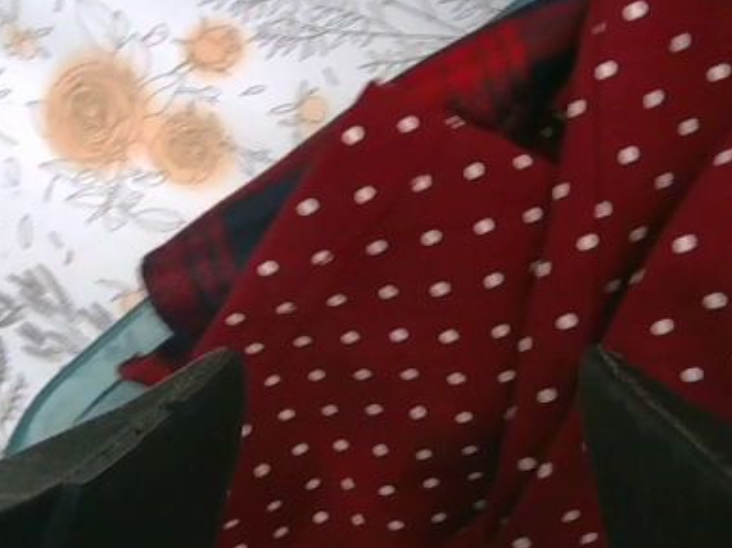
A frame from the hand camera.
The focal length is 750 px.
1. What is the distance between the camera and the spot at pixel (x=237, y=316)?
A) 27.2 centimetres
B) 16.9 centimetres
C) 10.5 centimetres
B
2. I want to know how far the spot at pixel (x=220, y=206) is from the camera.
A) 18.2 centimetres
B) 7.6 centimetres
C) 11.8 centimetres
A
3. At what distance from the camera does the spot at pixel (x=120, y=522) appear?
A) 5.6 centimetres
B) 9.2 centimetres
B
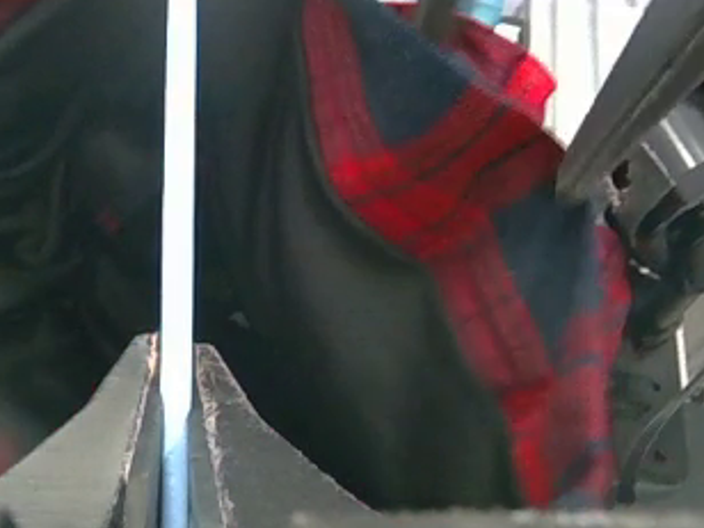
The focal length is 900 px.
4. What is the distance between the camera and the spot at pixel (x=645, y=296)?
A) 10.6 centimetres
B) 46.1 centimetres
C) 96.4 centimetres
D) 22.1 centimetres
B
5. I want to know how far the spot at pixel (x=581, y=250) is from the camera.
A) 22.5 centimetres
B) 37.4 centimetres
A
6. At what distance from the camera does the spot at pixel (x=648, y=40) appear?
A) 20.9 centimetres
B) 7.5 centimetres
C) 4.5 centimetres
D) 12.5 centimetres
A
